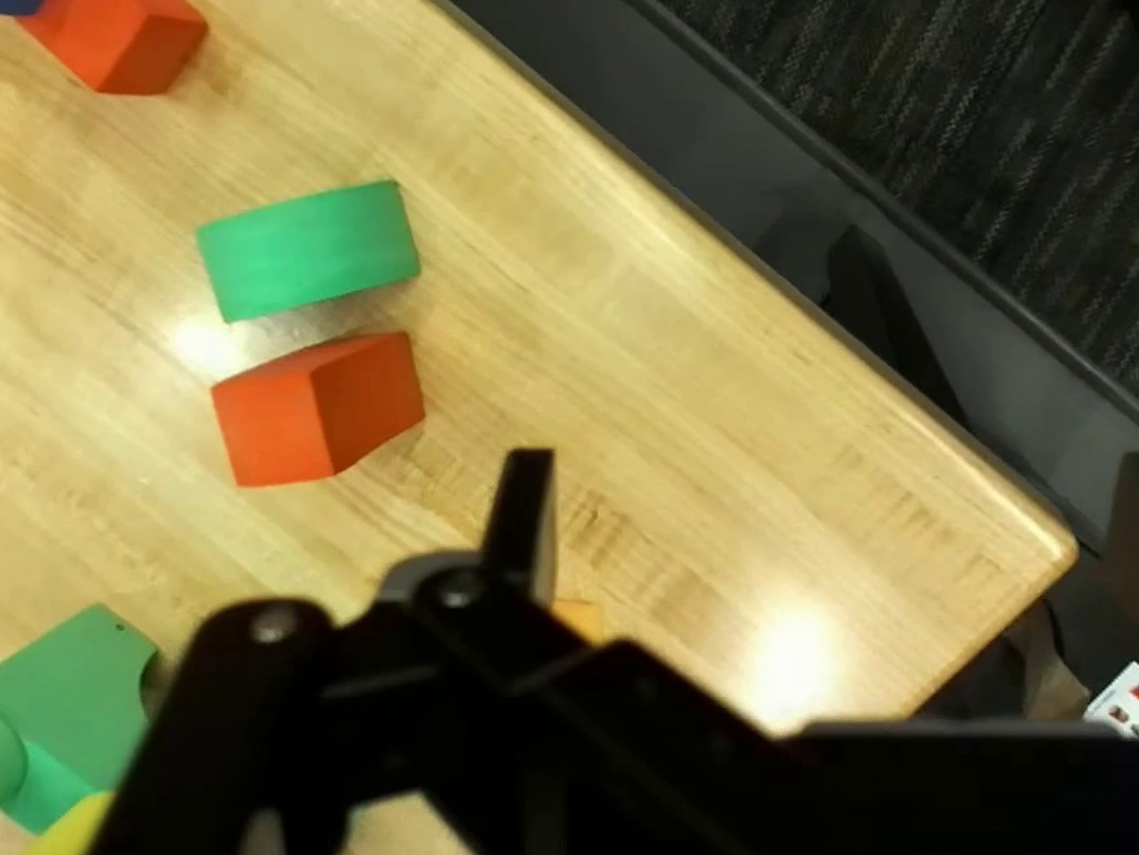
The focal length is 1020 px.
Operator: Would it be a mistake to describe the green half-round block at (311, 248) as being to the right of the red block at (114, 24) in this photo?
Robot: No
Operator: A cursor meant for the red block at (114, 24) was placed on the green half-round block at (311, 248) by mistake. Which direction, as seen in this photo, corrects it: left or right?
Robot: Left
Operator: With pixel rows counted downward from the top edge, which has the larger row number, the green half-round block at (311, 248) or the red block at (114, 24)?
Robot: The green half-round block
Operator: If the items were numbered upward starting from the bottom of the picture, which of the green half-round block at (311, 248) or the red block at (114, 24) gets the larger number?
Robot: The red block
